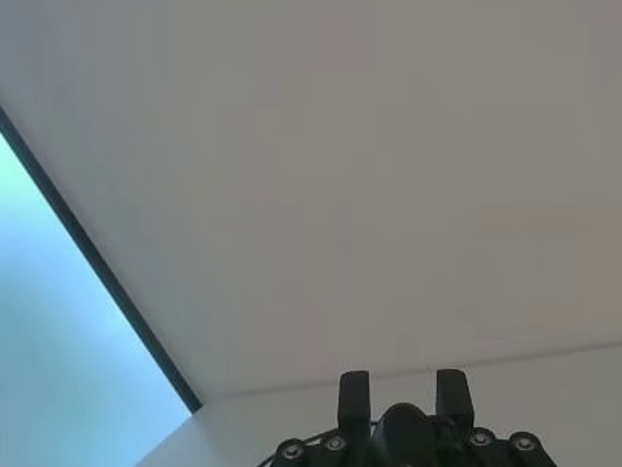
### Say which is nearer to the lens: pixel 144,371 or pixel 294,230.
pixel 294,230

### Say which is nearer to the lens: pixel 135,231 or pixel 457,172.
pixel 457,172

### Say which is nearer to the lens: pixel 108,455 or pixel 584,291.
pixel 584,291

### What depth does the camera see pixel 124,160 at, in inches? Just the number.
34

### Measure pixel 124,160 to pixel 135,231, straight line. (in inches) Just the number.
5

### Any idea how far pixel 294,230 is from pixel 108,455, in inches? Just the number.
26

